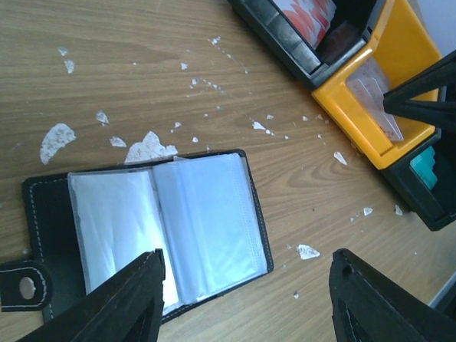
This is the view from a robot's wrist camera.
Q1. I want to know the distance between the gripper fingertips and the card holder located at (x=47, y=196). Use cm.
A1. Close to 13.5 cm.

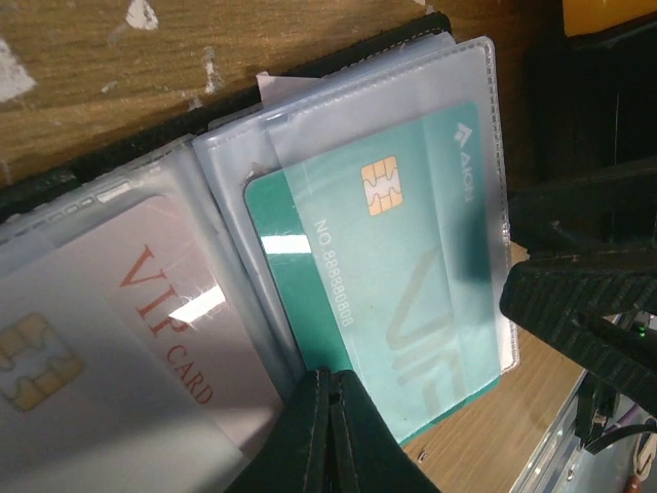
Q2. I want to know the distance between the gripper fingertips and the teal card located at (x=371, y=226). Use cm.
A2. Close to 4.1 cm.

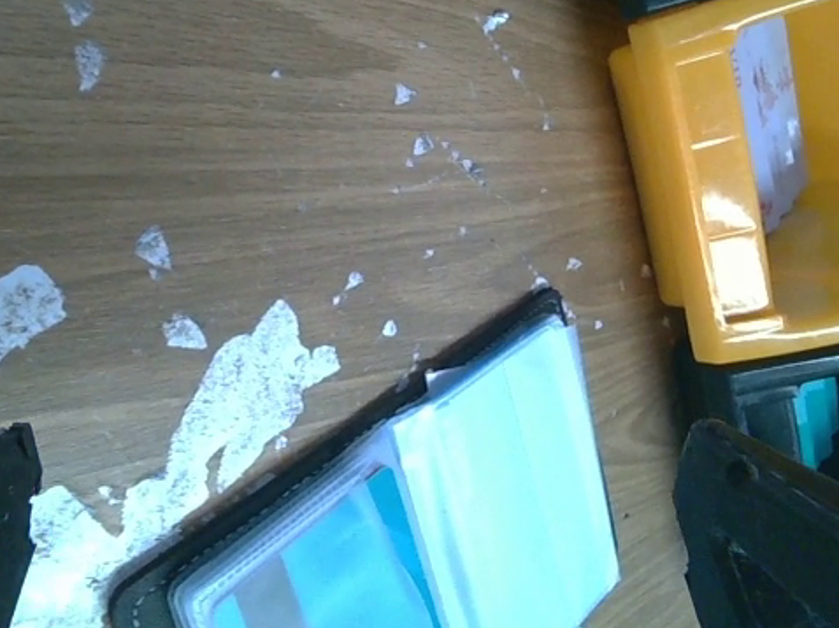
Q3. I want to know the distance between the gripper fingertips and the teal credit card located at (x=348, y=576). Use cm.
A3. Close to 7.7 cm.

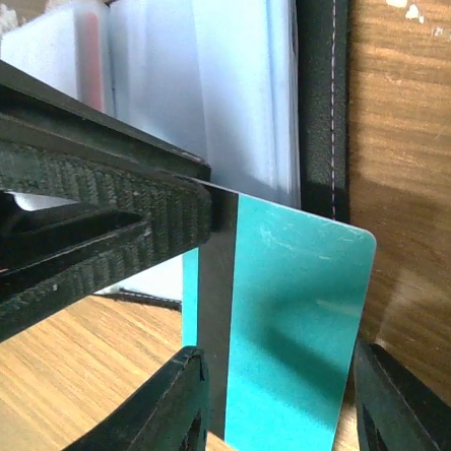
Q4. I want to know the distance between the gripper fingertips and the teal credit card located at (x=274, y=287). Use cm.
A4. Close to 1.9 cm.

